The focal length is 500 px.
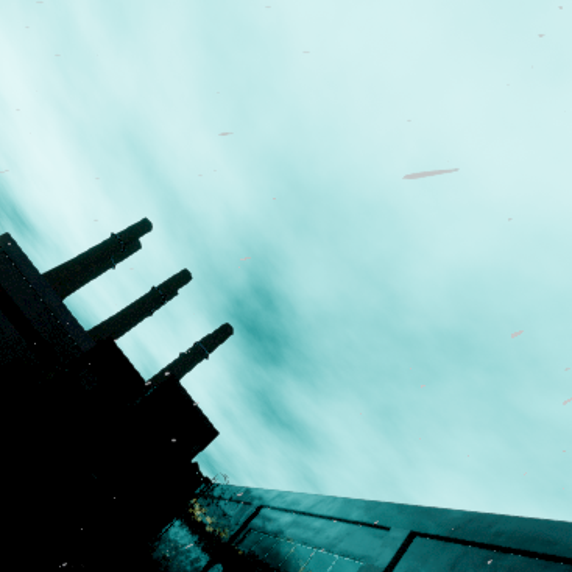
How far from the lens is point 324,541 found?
18547 millimetres

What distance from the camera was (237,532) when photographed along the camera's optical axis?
935 inches

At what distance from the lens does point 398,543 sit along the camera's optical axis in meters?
15.5

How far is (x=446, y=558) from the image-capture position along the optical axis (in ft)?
45.9

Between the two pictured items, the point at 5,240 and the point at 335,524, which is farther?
the point at 5,240

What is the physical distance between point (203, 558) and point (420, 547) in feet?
41.8

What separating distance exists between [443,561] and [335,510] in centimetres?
623

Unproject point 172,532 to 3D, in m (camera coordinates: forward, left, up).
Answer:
(30.21, 7.18, -15.32)

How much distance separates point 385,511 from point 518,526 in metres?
5.19

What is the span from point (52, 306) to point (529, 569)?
1210 inches

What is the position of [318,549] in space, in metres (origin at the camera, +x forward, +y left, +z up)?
(18.46, -1.13, -9.81)

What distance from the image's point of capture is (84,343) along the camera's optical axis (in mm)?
33324

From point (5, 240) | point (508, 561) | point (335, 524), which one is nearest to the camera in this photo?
point (508, 561)

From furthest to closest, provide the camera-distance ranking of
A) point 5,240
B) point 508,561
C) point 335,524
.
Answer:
point 5,240, point 335,524, point 508,561

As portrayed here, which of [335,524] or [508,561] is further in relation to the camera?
[335,524]

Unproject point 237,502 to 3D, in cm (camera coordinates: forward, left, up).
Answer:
(2747, 282, -1213)

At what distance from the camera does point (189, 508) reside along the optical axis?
3200 centimetres

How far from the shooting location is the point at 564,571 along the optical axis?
11.4 metres

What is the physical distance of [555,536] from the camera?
39.8 ft

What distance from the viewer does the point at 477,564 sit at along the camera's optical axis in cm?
1312

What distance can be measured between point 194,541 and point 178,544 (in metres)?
1.72

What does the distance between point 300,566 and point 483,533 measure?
773cm
